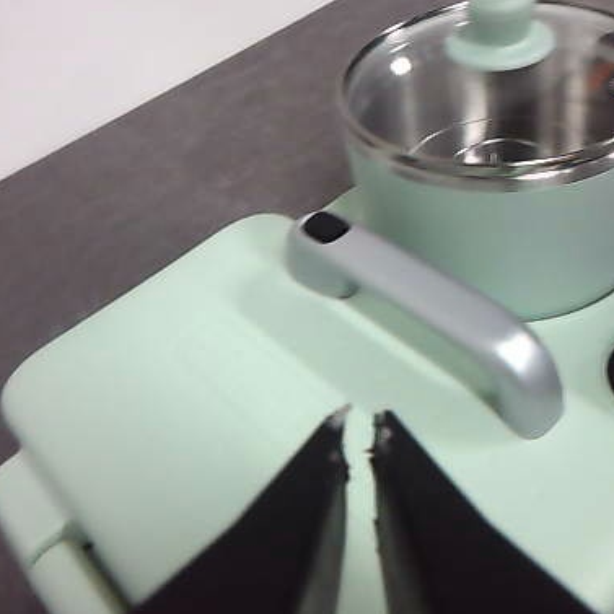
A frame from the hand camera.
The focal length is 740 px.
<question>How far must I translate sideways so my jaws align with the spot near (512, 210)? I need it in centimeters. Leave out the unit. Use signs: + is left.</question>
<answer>-6.3</answer>
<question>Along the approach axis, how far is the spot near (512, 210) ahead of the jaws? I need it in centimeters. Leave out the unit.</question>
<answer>19.6</answer>
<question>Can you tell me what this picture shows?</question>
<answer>It shows a mint-green cooking appliance with a silver-handled flat cover and a matching pot with a clear lid, seen past the dark fingers of a gripper.</answer>
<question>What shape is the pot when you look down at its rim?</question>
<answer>The pot is round.</answer>
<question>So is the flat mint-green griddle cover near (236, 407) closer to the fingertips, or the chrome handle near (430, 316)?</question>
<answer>chrome handle</answer>
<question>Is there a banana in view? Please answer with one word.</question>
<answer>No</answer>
